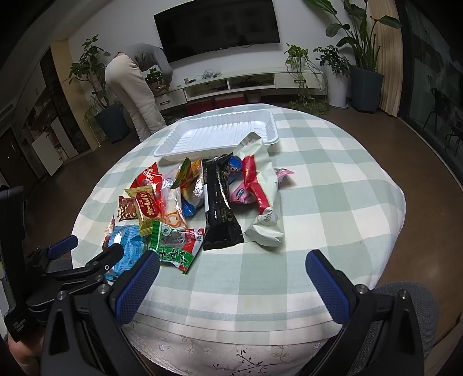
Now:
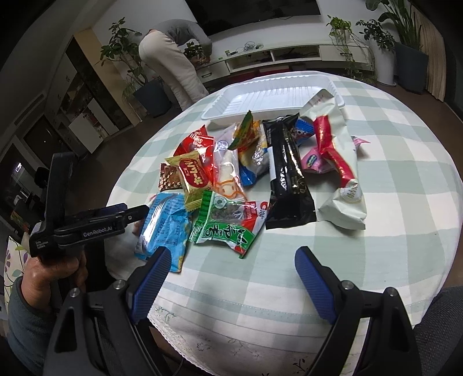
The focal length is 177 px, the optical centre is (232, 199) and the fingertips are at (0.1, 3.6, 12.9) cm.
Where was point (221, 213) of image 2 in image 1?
[168, 239]
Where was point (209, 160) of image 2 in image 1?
[158, 194]
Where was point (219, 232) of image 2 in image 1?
[166, 255]
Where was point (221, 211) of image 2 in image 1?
[168, 238]
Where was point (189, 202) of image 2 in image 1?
[142, 229]
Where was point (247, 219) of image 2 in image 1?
[188, 243]
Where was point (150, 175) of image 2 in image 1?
[109, 206]
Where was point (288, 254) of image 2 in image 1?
[223, 269]
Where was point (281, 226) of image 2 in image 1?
[215, 247]
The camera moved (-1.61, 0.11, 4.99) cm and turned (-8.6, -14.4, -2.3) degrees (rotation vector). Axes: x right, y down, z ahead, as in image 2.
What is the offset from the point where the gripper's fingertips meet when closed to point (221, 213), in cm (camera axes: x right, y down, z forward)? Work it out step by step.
Same point in image 1: (168, 239)
Lens distortion: small
Without the rotation = (168, 239) rotated by (8.6, 14.4, 2.3) degrees = (215, 209)
Parallax in x = 215 - 221 = -6 px, too small to triangulate
Estimated depth ~ 18.1 cm
Right of the camera = (x - centre x) * depth / focal length = (221 - 232) * 18.1 / 177 = -1.1 cm
Down from the camera = (y - centre y) * depth / focal length = (213 - 199) * 18.1 / 177 = 1.4 cm
From the fingertips = (right, down, depth) - fingertips = (-1.1, 1.4, 18.1) - (0.1, 3.6, 12.9) = (-1.2, -2.2, 5.2) cm
Is that point where the fingertips would close? no
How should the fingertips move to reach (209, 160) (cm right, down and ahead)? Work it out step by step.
Same point in image 1: (158, 194)
Lens distortion: small
Without the rotation = (158, 194) rotated by (8.6, 14.4, 2.3) degrees = (206, 166)
Parallax in y = 166 - 160 = 6 px, too small to triangulate
Estimated depth ~ 22.3 cm
Right of the camera ~ -3.0 cm
Down from the camera ~ -5.1 cm
From the fingertips = (right, down, depth) - fingertips = (-3.0, -5.1, 22.3) - (0.1, 3.6, 12.9) = (-3.1, -8.7, 9.4) cm
Is that point where the fingertips would close? no
